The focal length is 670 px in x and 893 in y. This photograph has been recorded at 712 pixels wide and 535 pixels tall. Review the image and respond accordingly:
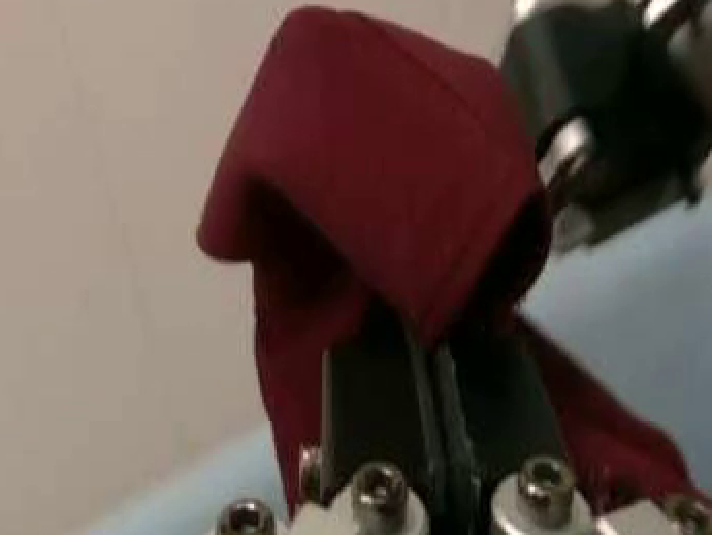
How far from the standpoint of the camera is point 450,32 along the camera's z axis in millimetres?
749

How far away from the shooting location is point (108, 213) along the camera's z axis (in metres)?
0.617

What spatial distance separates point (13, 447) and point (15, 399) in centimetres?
3.1

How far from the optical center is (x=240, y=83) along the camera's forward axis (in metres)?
0.673

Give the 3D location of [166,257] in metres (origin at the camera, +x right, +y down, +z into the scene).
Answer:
(-0.179, -0.007, 0.631)

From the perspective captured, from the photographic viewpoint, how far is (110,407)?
606mm

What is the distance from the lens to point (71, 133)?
0.616m

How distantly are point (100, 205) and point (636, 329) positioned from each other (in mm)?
471

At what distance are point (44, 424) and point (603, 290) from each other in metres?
0.485

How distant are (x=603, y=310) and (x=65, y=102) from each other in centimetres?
49.0

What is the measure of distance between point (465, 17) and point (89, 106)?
0.403 meters

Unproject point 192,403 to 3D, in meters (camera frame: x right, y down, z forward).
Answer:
(-0.156, 0.098, 0.633)

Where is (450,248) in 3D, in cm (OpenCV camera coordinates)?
(1.7, -0.2, 12.4)

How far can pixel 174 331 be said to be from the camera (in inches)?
24.76

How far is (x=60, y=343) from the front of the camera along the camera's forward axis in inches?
23.34

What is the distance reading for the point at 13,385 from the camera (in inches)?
22.73

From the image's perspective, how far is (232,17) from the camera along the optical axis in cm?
67.9
